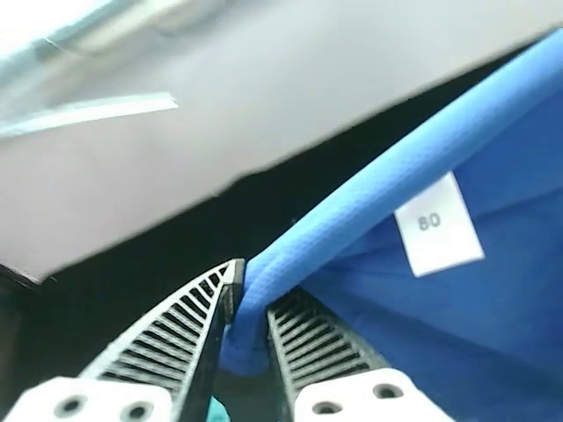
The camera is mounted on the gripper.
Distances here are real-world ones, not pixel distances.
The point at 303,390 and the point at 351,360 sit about 16 mm from each other.
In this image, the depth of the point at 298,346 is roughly 94 mm.
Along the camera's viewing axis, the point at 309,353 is 92 mm out.
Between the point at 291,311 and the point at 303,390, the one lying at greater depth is the point at 291,311.
